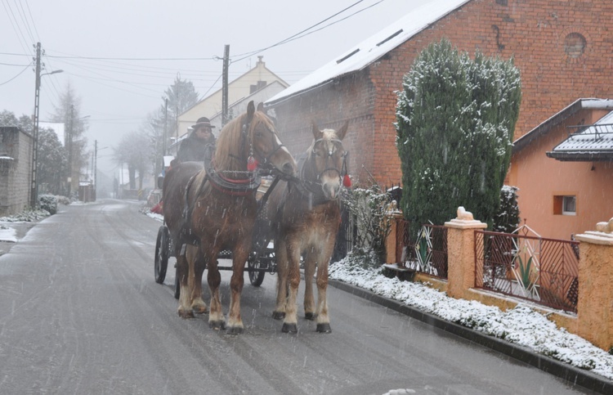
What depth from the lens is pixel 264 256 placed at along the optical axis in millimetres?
9312

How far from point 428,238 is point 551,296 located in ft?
9.12

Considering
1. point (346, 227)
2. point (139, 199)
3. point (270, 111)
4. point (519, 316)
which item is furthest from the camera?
point (139, 199)

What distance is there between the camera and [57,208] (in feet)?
136

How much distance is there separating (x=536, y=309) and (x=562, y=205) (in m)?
5.08

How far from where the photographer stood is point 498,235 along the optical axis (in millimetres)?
8227

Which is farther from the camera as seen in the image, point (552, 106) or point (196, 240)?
point (552, 106)

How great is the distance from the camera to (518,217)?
10.8m

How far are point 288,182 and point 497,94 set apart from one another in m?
4.11

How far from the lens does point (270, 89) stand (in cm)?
5350

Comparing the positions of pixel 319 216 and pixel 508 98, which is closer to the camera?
pixel 319 216

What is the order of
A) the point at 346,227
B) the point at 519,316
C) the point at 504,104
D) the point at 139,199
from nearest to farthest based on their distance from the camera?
the point at 519,316 → the point at 504,104 → the point at 346,227 → the point at 139,199

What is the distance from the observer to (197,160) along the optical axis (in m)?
10.6

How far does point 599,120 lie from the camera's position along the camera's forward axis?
35.0 feet

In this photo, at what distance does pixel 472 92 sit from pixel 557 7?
28.8 ft

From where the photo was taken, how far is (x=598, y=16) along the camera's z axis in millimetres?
17062

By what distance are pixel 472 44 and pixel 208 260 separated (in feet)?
38.1

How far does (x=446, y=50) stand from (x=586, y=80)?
871 cm

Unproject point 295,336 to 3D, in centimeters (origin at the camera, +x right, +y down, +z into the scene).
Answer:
(-12, 155, 715)

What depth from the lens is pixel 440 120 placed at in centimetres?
986

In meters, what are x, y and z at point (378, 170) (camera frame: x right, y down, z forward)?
(1.74, -0.65, 15.38)

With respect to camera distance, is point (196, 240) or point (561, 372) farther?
point (196, 240)

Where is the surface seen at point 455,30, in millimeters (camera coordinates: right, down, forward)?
(3780, -4225, 16250)
